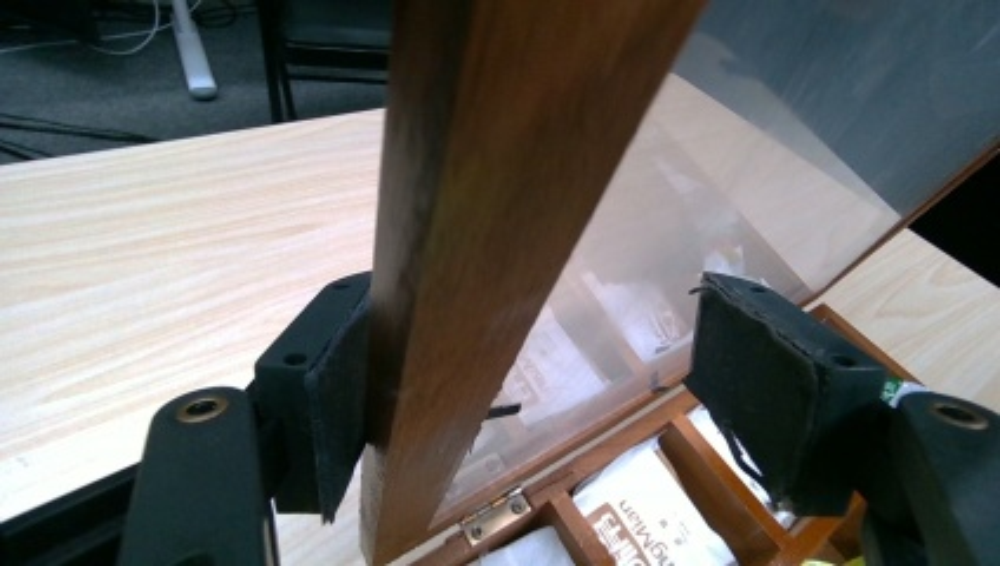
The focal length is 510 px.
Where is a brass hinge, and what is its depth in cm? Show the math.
Location: (508, 508)
Edges: (466, 534), (524, 498)
Size in the image = √((524 - 466)² + (534 - 498)²) = 68 px
Actual size ≈ 2.3 cm
Depth = focal length × actual size / size in the image = 510 × 2.3 / 68 = 17.2 cm
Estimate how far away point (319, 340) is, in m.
0.07
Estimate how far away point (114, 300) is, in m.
0.25
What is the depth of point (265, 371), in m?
0.07
